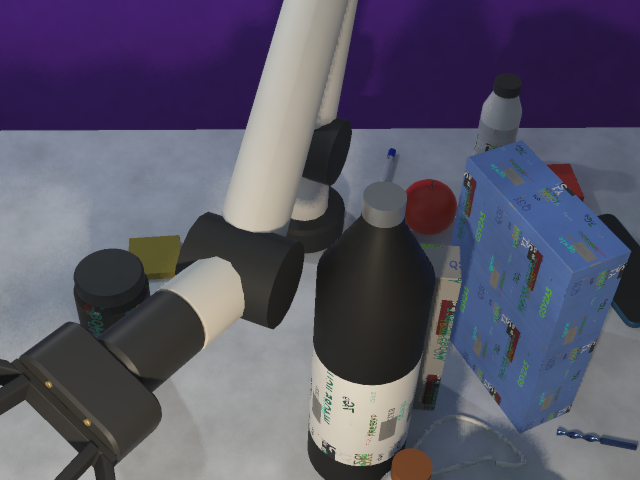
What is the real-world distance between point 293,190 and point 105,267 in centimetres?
20.5

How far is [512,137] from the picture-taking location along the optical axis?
3.606 ft

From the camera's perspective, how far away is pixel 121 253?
85.3cm

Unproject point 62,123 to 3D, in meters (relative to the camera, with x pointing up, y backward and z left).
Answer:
(0.167, -1.381, 0.369)

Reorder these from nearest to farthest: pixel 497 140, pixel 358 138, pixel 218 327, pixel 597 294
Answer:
pixel 218 327 → pixel 597 294 → pixel 497 140 → pixel 358 138

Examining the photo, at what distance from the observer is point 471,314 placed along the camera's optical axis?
0.91 meters

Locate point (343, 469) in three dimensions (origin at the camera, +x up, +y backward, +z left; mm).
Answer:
(-196, -824, -20)

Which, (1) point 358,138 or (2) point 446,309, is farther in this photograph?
(1) point 358,138

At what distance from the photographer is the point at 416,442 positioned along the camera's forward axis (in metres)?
0.88

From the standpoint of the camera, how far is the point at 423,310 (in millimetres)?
697

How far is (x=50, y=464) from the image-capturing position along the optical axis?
2.794 ft

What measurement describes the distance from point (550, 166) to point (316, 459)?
48.2cm

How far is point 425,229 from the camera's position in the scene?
1044 millimetres

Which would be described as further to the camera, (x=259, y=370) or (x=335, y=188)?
(x=335, y=188)

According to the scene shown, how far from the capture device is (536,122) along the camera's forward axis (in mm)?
1429

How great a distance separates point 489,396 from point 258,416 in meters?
0.22

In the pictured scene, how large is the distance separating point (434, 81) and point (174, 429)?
692 mm

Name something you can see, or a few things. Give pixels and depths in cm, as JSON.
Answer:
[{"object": "tile", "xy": [157, 255], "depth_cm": 102.2}]
